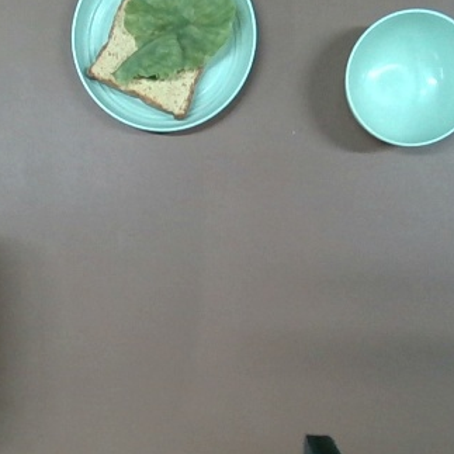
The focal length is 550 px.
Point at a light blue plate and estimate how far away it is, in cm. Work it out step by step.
Pixel: (227, 70)
Opposite edges: (72, 36), (256, 36)
Apparent size = 256 - 72 = 184 px
Real size ≈ 20.0 cm
Depth = focal length * real size / apparent size = 550 * 20.0 / 184 = 59.8 cm
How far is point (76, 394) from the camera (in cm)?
65.6
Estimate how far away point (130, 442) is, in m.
0.657
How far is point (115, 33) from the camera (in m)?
0.588
